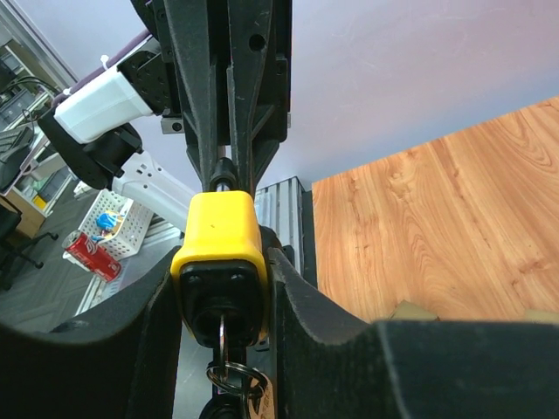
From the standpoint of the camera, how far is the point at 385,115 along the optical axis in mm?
756

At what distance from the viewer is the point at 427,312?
507 mm

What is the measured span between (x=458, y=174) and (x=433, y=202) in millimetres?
71

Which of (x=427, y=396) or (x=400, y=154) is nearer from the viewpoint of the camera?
(x=427, y=396)

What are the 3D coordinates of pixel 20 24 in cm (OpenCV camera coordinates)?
(-46.2, -33.1, 62.2)

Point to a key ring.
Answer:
(231, 378)

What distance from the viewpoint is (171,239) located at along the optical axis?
90.5cm

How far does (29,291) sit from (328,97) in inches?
123.30

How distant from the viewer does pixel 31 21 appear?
0.629 metres

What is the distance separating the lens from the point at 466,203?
0.610 meters

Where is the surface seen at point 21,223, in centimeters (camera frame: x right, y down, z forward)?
(-252.9, 13.4, 343.8)

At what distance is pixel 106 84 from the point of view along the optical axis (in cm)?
36.1

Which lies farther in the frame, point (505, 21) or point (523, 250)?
point (505, 21)

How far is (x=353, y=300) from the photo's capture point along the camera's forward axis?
0.576 meters

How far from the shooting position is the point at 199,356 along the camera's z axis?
0.621m

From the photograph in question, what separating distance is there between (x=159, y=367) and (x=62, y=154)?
464mm

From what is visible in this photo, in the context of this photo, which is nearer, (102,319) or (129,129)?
(102,319)

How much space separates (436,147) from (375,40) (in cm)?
22.6
